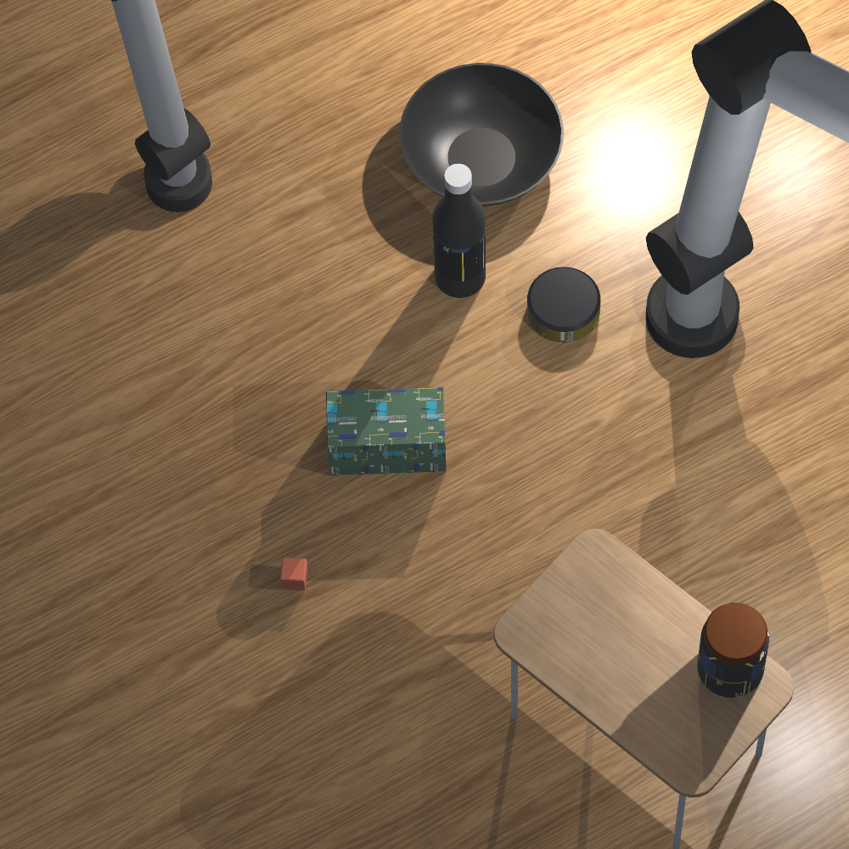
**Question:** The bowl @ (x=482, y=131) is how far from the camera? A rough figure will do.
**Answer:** 4.2 m

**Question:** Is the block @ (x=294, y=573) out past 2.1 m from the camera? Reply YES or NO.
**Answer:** YES

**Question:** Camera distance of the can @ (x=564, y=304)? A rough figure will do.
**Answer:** 4.1 m

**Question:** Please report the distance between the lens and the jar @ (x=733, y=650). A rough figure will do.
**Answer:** 3.6 m

